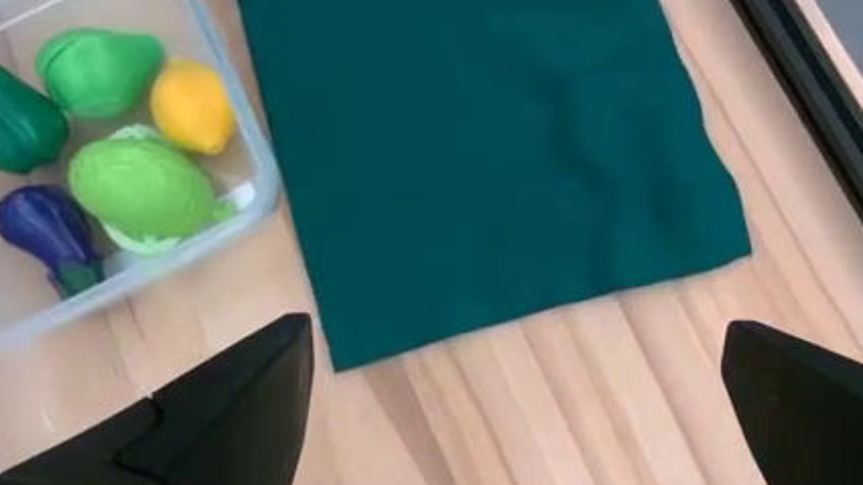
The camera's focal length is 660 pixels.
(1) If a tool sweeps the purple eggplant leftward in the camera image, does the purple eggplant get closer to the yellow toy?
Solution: no
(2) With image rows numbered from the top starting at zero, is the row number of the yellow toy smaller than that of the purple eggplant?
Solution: yes
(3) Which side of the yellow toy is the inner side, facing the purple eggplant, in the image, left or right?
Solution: left
